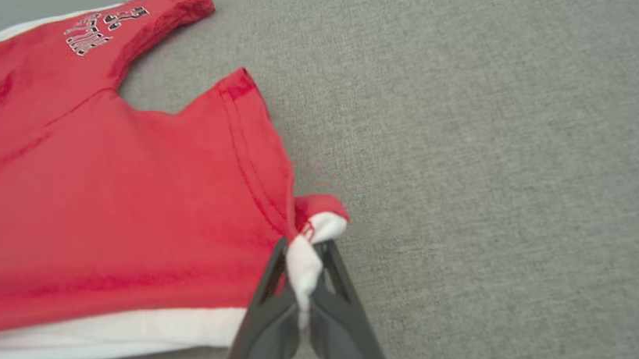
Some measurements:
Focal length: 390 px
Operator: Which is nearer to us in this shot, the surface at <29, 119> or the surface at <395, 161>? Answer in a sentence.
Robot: The surface at <395, 161> is in front.
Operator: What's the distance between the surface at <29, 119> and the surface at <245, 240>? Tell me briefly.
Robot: Around 6.9in.
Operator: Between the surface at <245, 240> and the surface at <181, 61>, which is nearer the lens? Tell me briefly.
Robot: The surface at <245, 240>, I think.
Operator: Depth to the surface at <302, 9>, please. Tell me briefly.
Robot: About 9.6in from the camera.
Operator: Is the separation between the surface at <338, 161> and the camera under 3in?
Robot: no
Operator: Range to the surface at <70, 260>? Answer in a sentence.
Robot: That's 6.0in.
